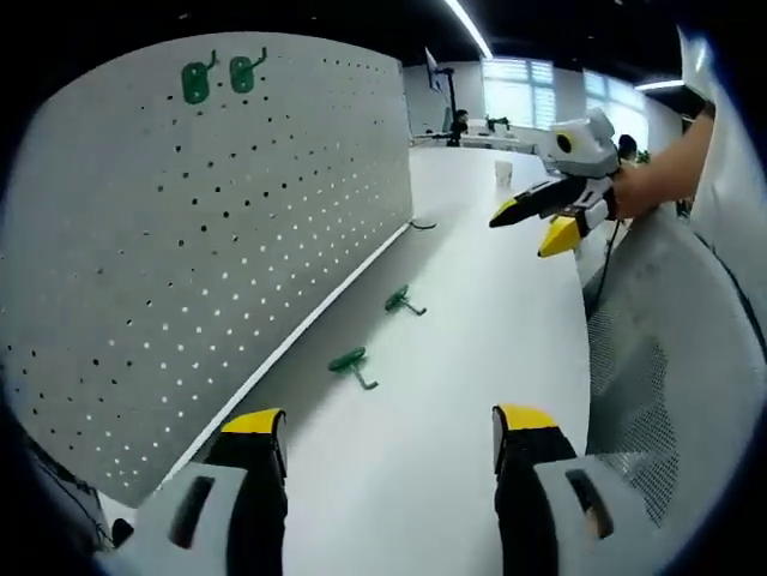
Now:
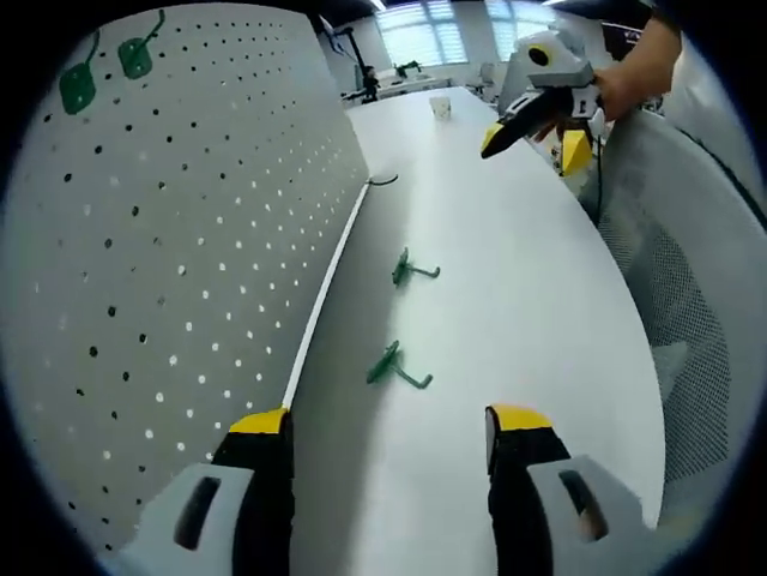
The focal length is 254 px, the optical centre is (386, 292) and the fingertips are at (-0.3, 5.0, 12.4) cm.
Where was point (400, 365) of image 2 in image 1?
[359, 368]
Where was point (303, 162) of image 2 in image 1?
[352, 191]
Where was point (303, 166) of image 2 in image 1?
[351, 194]
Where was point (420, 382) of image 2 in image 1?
[366, 384]
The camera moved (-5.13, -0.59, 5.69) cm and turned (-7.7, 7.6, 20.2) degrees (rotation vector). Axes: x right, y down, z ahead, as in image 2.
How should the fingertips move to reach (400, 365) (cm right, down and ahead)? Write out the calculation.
Match in image 1: (359, 368)
Lens distortion: small
Corrected for the turn = (359, 368) rotated by (7.7, -7.6, -20.2) degrees = (348, 344)
Shift in x = 348 - 400 = -52 px
Pixels from centre = 348 - 386 = -38 px
Depth = (focal length * move right - pixels from centre * move ahead) / shift = (254 * (-5.13) - (-38) * 5.69) / (-52) = (-1303.02 - (-216.22)) / (-52) = -1086.8 / (-52) = 20.9 cm
Right of the camera = (x - centre x) * depth / focal length = (400 - 386) * 20.9 / 254 = 1.2 cm
Down from the camera = (y - centre y) * depth / focal length = (365 - 292) * 20.9 / 254 = 6.0 cm
From the fingertips = (right, down, depth) - fingertips = (1.2, 6.0, 20.9) - (-0.3, 5.0, 12.4) = (1.5, 1.0, 8.5) cm
Is that point where the fingertips would close? no
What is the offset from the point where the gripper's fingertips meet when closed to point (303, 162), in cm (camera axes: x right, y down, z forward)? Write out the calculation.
Match in image 1: (352, 191)
Lens distortion: too large to triangulate
Depth ≈ 25.6 cm
Right of the camera ≈ -9.6 cm
Down from the camera ≈ -15.1 cm
From the fingertips = (right, down, depth) - fingertips = (-9.6, -15.1, 25.6) - (-0.3, 5.0, 12.4) = (-9.3, -20.1, 13.2) cm
Is that point where the fingertips would close? no
